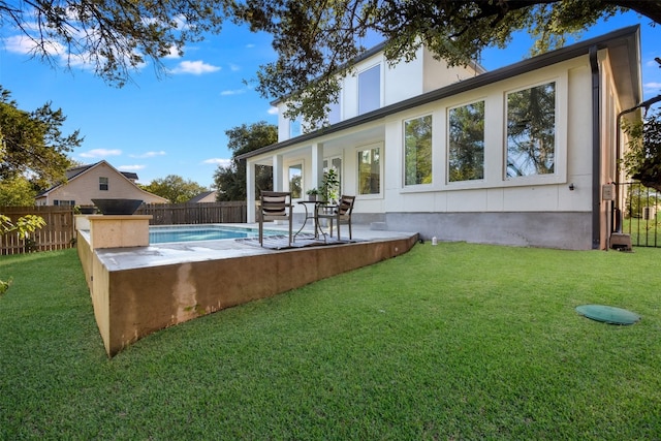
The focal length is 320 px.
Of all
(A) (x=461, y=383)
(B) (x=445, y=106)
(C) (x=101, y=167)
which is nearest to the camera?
(A) (x=461, y=383)

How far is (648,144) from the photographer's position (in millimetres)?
7488

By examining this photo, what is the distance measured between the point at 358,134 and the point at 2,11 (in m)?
8.70

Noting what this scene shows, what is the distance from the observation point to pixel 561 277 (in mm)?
4488

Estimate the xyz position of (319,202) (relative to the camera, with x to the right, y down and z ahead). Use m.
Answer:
(-0.19, -0.32, 5.80)

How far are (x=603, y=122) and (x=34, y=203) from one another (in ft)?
118

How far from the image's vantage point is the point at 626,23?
272 inches

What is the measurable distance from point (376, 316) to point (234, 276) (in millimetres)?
1707

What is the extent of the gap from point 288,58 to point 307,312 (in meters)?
4.39

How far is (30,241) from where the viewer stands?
9.91 m

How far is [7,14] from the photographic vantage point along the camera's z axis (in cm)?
375

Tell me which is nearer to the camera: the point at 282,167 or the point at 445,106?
the point at 445,106

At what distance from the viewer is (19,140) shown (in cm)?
884

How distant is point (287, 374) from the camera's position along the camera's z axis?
2.41 m

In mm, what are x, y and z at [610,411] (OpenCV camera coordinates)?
(1623, 1106, 1870)

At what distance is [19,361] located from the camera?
2691 millimetres

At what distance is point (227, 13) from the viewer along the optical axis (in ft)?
16.1

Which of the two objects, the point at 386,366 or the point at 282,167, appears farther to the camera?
the point at 282,167

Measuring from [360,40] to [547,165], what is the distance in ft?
14.4

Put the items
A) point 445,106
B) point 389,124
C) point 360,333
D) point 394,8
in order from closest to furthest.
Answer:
point 360,333 → point 394,8 → point 445,106 → point 389,124

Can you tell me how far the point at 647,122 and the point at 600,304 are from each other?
7.22 m

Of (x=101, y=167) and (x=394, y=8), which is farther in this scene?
(x=101, y=167)

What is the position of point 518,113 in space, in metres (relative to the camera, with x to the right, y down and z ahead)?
(3.97, -2.27, 6.81)
